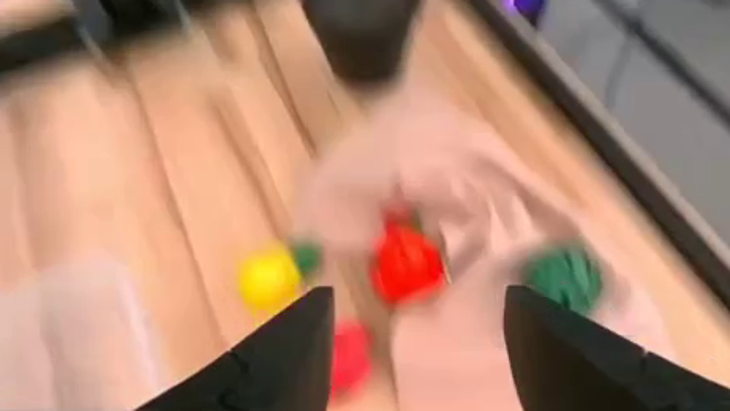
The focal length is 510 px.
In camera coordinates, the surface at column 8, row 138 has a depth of 55 centimeters.
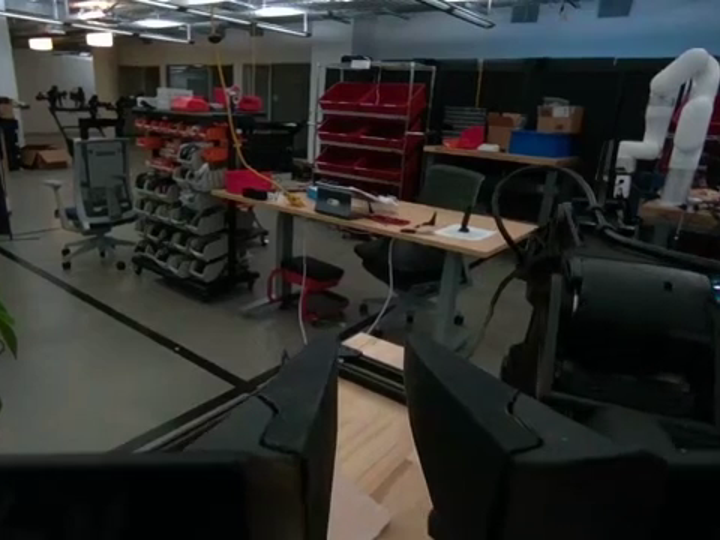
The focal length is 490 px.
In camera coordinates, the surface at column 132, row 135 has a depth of 346 centimeters.
